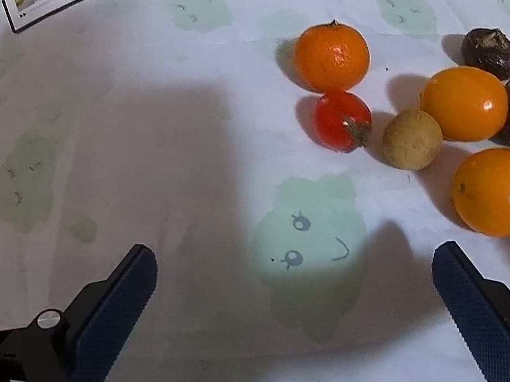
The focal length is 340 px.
Does the left half of the photo contain less or more of the large orange at pixel <496, 186> than the right half?
(a) more
(b) less
b
Suppose a depth sensor read the large orange at pixel <496, 186> as exactly as far away as the dark brown fruit at pixel <487, 50>, and the reading for the dark brown fruit at pixel <487, 50> was accurate. Was the reading for the large orange at pixel <496, 186> too high or too low?
(a) too high
(b) too low
a
Suppose the picture is drawn on a screen starting at its bottom row. Which shows up first, the large orange at pixel <496, 186> or the red tomato at pixel <341, 118>?
(a) the large orange
(b) the red tomato
a
For a person standing opposite the camera and facing it, which side of the red tomato at pixel <341, 118> is the dark brown fruit at pixel <487, 50> on from their point of view, left or right?
(a) right
(b) left
b
To put a marker next to the red tomato at pixel <341, 118> on the side nearest the dark brown fruit at pixel <487, 50>, should it go on the right or left of the red tomato at pixel <341, 118> in the photo?
(a) right
(b) left
a
Printing this photo line by line beginning at the top, would the large orange at pixel <496, 186> start printing later than the red tomato at pixel <341, 118>?
(a) yes
(b) no
a
